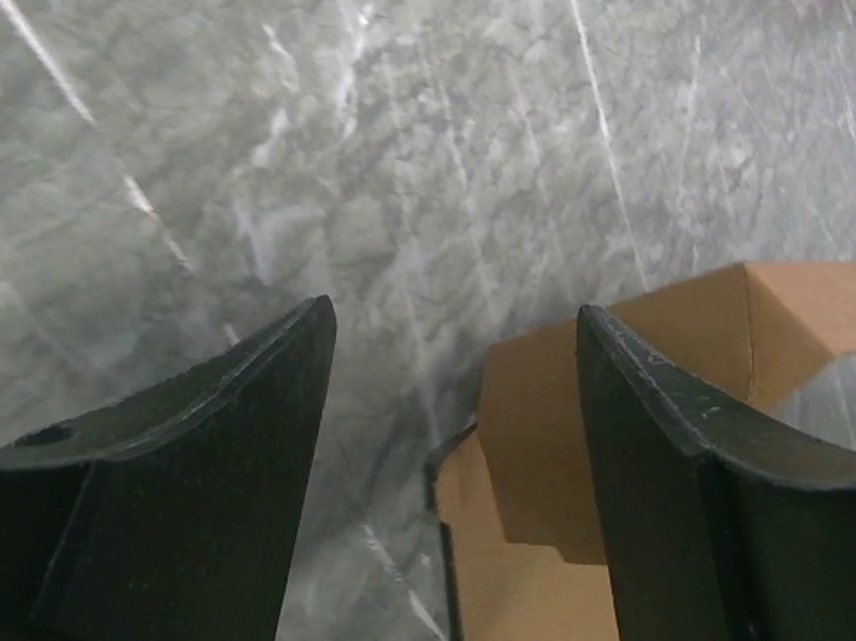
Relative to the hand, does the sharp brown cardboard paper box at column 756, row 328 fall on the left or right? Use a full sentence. In this image, the sharp brown cardboard paper box at column 756, row 328 sits on the gripper's right.
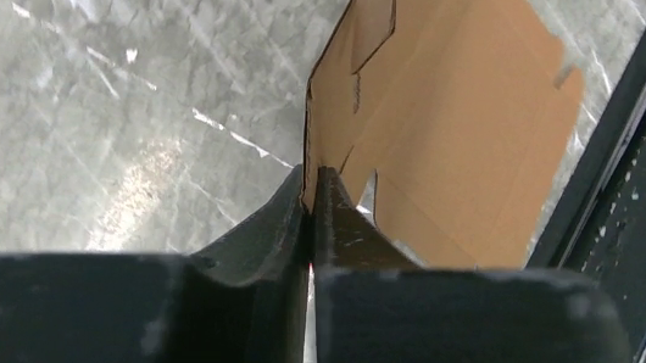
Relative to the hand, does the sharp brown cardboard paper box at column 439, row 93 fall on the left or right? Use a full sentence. In this image, the sharp brown cardboard paper box at column 439, row 93 sits on the gripper's right.
